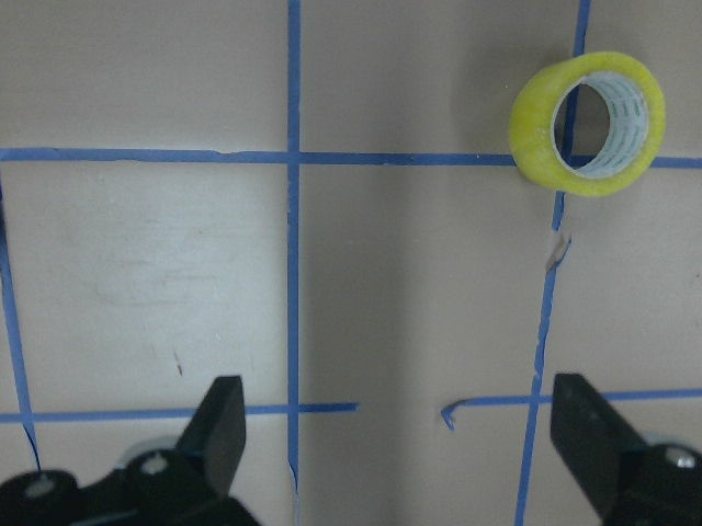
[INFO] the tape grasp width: 119 mm
